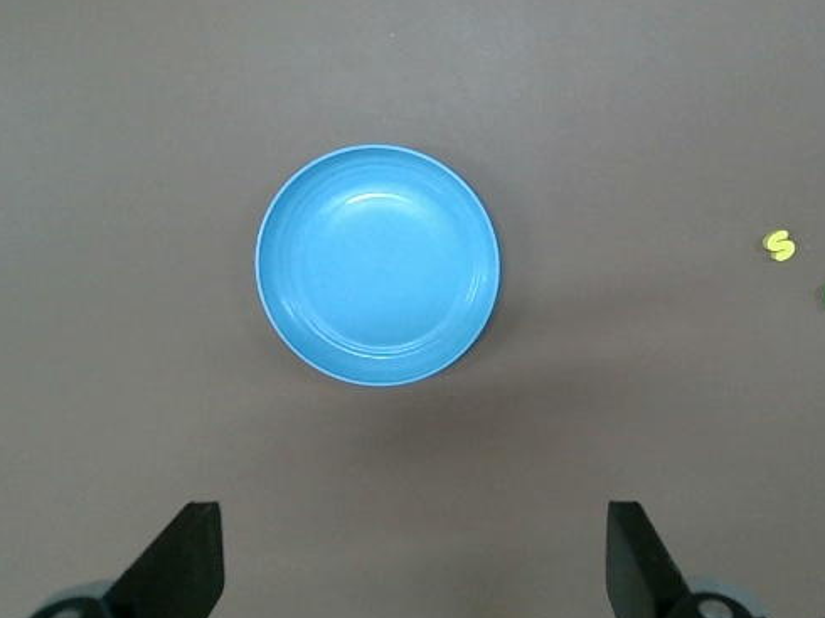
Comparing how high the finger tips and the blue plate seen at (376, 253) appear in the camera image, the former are lower.
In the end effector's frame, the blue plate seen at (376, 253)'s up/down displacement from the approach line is 4.1 centimeters up.
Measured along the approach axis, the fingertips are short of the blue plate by 38.5 centimeters.
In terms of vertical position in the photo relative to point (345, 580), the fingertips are further up.
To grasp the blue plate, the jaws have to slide left.
